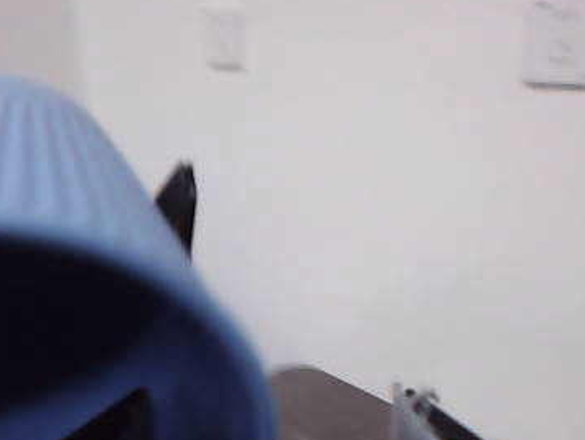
1. Which of the two, pixel 180,106 or pixel 73,358, is further from the camera?
pixel 180,106
2. What's the distance to pixel 313,280 from the camera position? I need it in millimetres. No need to be exact. Say it as you would aloud.
one thousand seventy-nine millimetres
3. Which sits in front relative to the camera, pixel 43,46 or pixel 425,48?
pixel 425,48
4. distance camera pixel 94,2
I need it in millimetres. No need to be exact. Say it as you would aloud.
one thousand three hundred three millimetres
5. Work out how far pixel 94,2 is from pixel 313,280. I need it in millimetres. No need to be exact. Say it as you would aloud.
six hundred thirty-four millimetres
6. how far away is pixel 195,333 from the camera in this shot
I need it in millimetres. No need to be exact. Say it as you would aloud.
one hundred twenty-seven millimetres
